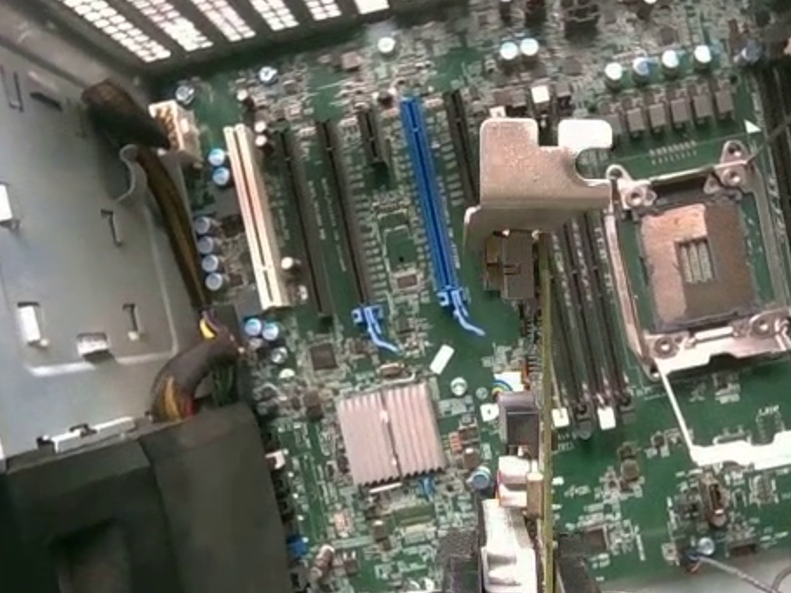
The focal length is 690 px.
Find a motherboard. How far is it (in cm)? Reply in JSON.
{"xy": [725, 305], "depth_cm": 32.1}
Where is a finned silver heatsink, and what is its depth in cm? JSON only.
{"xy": [390, 426], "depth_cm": 32.6}
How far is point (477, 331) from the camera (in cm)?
31.6
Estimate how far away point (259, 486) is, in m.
0.299
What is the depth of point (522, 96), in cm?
30.3
